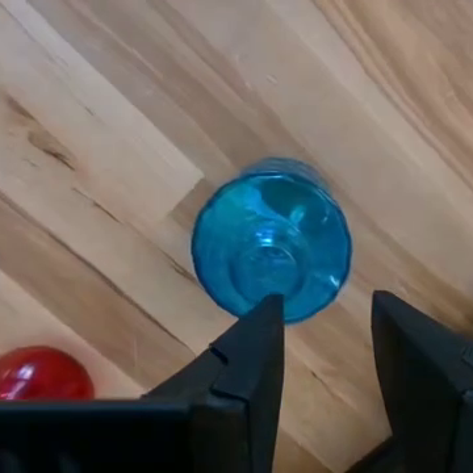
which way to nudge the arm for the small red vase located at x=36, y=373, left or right left
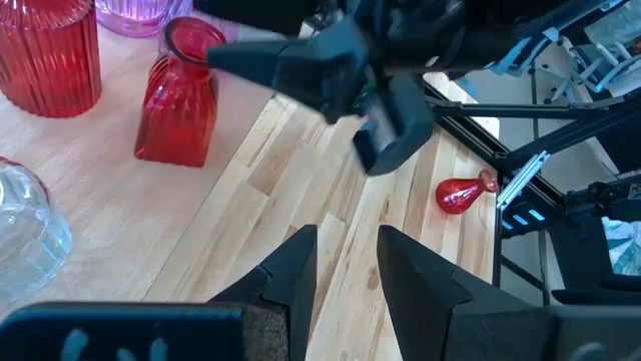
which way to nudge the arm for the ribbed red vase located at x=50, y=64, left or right left
